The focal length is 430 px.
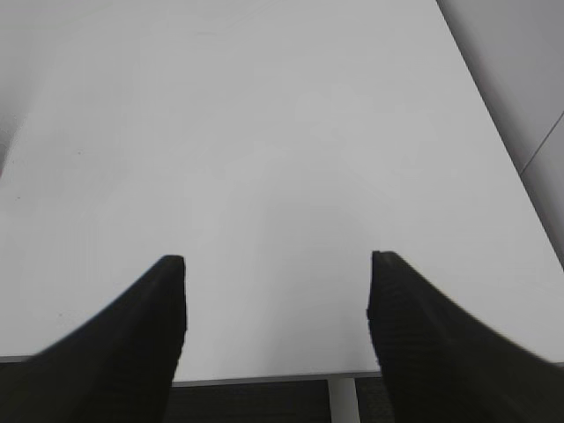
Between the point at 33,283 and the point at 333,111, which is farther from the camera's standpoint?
the point at 333,111

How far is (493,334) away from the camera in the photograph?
80mm

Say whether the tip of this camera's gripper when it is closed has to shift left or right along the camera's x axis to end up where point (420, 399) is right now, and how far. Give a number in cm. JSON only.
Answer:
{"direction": "right", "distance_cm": 2.8}

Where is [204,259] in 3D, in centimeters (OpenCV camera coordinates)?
(-7.0, 5.6, 37.9)

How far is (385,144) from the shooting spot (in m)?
0.46

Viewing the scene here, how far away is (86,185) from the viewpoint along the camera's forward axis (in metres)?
0.42

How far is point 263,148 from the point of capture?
0.45 meters

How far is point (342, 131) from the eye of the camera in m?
0.47

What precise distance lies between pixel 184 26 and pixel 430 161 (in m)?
0.36

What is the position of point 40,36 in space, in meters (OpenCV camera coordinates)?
(-0.313, -0.205, 0.562)

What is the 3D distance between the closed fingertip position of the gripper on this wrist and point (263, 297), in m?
0.24

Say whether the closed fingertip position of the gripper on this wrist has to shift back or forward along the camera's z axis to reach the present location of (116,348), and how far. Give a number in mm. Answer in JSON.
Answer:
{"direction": "back", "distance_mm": 46}

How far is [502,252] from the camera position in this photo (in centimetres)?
38.3

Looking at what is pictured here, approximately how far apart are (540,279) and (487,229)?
5.8cm

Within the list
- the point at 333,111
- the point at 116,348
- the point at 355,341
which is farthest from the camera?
the point at 333,111

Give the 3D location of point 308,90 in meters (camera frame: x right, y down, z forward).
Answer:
(0.029, -0.123, 0.506)

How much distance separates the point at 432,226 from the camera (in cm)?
39.8

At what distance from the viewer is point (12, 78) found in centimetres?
51.5

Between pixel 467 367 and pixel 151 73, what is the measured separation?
520mm

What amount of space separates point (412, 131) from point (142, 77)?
320 millimetres

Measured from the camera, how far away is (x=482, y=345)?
7.5cm

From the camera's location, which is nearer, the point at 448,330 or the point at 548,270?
the point at 448,330

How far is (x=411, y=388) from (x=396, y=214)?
0.33 m

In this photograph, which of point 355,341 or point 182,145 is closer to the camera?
point 355,341

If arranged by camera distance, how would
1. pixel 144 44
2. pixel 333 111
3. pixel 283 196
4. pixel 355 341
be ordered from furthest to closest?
pixel 144 44 → pixel 333 111 → pixel 283 196 → pixel 355 341

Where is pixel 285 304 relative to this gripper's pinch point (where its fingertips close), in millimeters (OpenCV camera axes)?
(3, 64, 234)

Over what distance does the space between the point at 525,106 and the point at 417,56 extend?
0.465 ft
